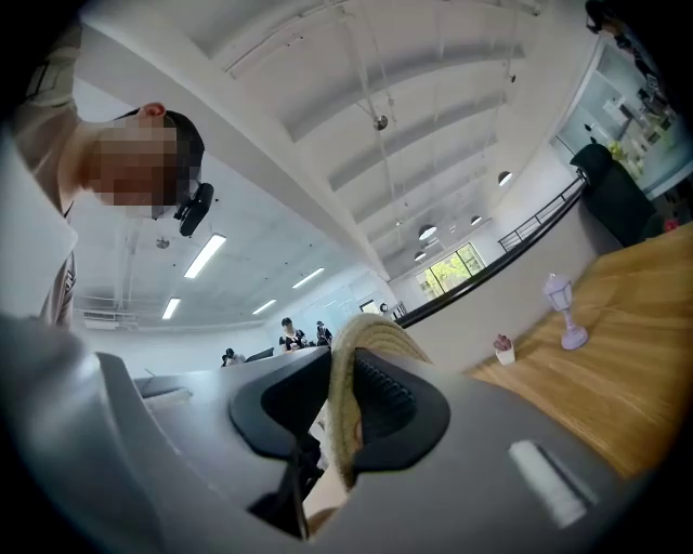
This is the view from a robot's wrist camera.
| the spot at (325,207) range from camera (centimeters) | 167 |
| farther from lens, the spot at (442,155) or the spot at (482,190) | spot at (482,190) |
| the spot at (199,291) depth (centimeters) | 408 |
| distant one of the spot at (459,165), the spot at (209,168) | spot at (459,165) |
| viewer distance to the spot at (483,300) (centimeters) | 46 |
